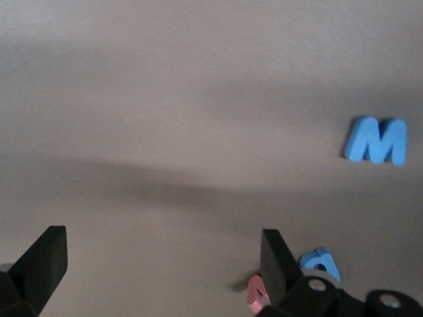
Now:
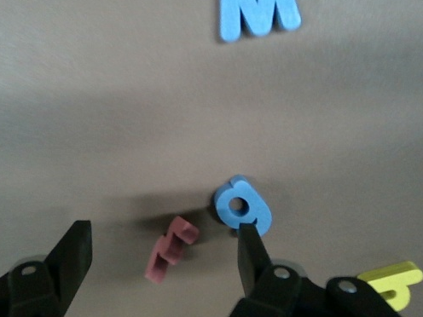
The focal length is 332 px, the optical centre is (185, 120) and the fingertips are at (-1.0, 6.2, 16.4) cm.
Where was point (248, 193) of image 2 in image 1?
[329, 263]
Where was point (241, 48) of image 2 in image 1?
[359, 166]
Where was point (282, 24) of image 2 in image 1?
[392, 159]
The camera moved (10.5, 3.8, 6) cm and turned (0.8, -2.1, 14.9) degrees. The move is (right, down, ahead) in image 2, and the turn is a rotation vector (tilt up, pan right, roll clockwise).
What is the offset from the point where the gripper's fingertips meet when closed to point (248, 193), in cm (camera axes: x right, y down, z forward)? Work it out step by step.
Match in image 1: (329, 263)
Lens distortion: small
Corrected for the turn = (329, 263) rotated by (-0.8, 2.1, -14.9) degrees = (378, 227)
Parallax in x = 378 - 248 = 130 px
Pixels from centre = 378 - 185 = 193 px
Depth = (focal length * move right - pixels from centre * move ahead) / parallax = (332 * 10.5 - 193 * 6) / 130 = (3486 - 1158) / 130 = 2328 / 130 = 17.9 cm
Right of the camera = (x - centre x) * depth / focal length = (248 - 185) * 17.9 / 332 = 3.4 cm
Down from the camera = (y - centre y) * depth / focal length = (193 - 120) * 17.9 / 332 = 3.9 cm
Offset = (right, down, depth) - fingertips = (3.4, 3.9, 17.9) - (-1.0, 6.2, 16.4) = (4.4, -2.3, 1.5) cm
Between the fingers? no
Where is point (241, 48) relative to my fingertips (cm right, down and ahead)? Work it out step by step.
Match in image 1: (359, 166)
Lens distortion: small
Corrected for the turn = (359, 166) rotated by (-0.8, 2.1, -14.9) degrees = (382, 123)
Parallax in x = 382 - 241 = 141 px
Pixels from centre = 382 - 185 = 197 px
Depth = (focal length * move right - pixels from centre * move ahead) / parallax = (332 * 10.5 - 197 * 6) / 141 = (3486 - 1182) / 141 = 2304 / 141 = 16.3 cm
Right of the camera = (x - centre x) * depth / focal length = (241 - 185) * 16.3 / 332 = 2.7 cm
Down from the camera = (y - centre y) * depth / focal length = (48 - 120) * 16.3 / 332 = -3.5 cm
Offset = (right, down, depth) - fingertips = (2.7, -3.5, 16.3) - (-1.0, 6.2, 16.4) = (3.7, -9.7, -0.1) cm
Between the fingers? no
